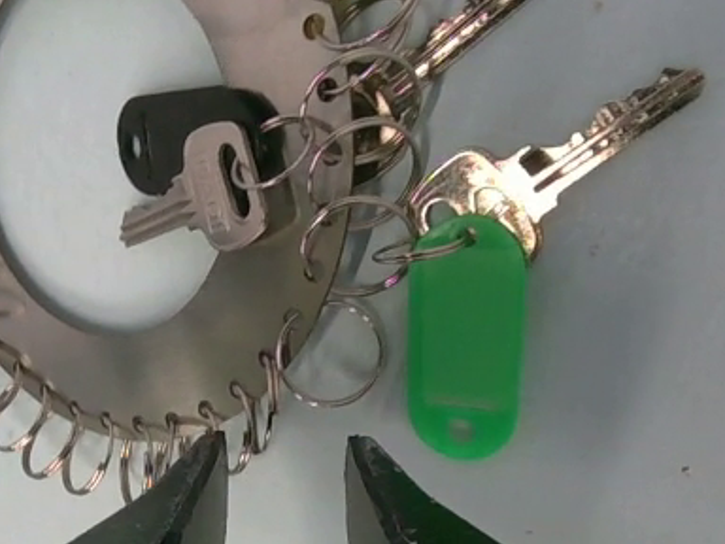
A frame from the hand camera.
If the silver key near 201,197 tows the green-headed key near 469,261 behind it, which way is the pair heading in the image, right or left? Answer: left
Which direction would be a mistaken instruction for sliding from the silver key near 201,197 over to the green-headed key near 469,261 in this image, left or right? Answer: left
